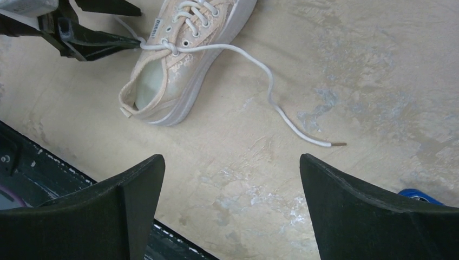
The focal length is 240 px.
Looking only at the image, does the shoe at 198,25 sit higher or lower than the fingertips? Higher
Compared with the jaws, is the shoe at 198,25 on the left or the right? Left
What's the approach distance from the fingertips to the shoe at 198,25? About 179 millimetres
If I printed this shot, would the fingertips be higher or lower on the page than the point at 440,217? Higher
